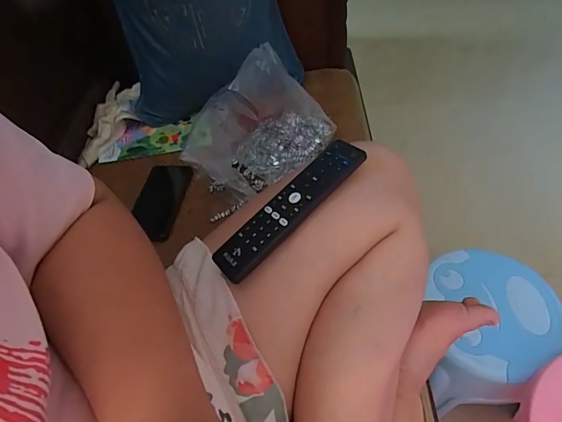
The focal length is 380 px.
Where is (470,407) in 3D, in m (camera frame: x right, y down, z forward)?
(0.409, 0.424, 0.815)

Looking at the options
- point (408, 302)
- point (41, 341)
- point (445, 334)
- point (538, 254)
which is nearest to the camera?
point (41, 341)

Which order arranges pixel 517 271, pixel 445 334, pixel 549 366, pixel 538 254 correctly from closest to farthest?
1. pixel 445 334
2. pixel 549 366
3. pixel 517 271
4. pixel 538 254

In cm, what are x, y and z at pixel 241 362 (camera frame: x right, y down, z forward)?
(-3.4, 13.0, 32.8)

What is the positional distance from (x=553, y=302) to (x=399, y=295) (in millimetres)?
550

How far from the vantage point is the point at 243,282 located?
0.337 m

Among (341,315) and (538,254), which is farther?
(538,254)

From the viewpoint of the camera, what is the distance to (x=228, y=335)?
13.19 inches

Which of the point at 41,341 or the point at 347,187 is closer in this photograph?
the point at 41,341

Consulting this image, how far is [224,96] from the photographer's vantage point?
2.025ft

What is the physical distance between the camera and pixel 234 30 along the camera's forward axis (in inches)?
32.37

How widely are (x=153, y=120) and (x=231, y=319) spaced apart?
641 millimetres

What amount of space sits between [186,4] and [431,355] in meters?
0.657

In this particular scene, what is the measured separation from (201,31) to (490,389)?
0.815m

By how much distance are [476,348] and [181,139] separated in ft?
2.233

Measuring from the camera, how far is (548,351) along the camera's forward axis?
2.103 feet

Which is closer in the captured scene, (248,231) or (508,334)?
(248,231)

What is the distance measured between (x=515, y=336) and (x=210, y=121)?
25.39 inches

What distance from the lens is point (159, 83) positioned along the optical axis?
2.572 ft

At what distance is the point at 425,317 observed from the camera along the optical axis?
0.436m

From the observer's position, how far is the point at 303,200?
0.345m

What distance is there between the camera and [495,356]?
639mm

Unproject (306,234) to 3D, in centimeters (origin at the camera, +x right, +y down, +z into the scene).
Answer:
(2.3, 2.0, 33.4)
